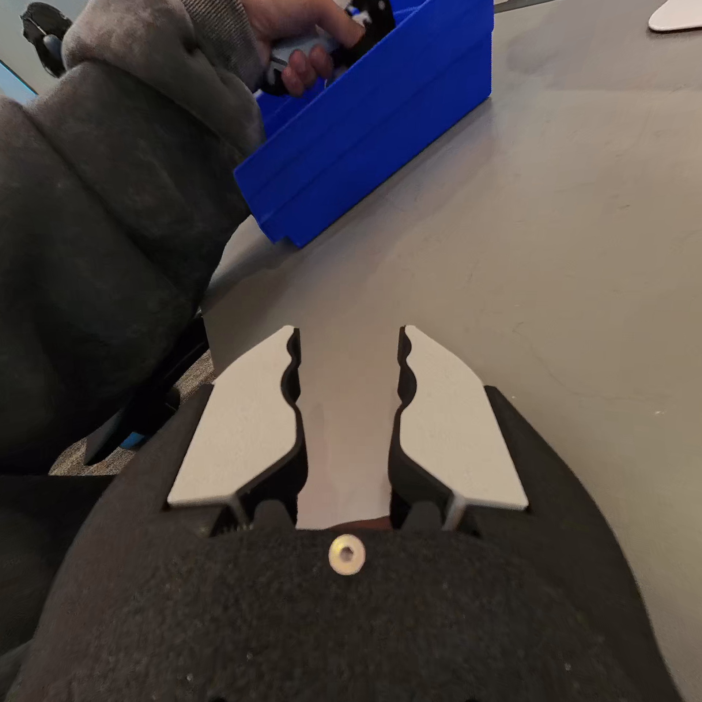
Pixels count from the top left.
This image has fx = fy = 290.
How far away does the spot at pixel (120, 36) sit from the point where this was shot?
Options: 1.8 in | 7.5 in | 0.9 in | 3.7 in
7.5 in
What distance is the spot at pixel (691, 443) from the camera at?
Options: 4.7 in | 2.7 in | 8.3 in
4.7 in
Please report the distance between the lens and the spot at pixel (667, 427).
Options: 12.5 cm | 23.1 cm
12.5 cm
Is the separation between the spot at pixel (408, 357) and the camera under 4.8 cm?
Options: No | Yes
No
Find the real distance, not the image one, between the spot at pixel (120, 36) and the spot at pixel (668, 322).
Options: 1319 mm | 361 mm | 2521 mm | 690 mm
361 mm
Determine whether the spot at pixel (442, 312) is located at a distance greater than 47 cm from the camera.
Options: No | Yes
No
